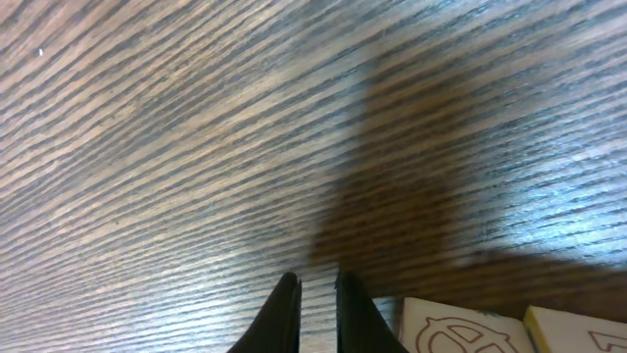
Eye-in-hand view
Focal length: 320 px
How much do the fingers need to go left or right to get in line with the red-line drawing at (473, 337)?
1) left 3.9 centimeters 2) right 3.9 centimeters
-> 2
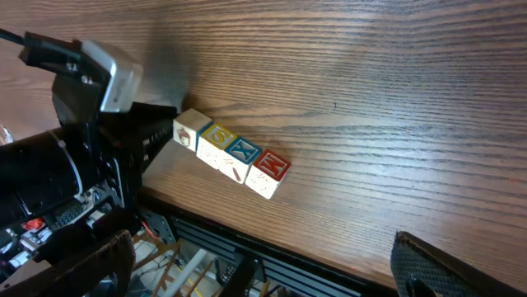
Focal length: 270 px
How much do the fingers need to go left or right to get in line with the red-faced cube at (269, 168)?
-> right 0.7 centimeters
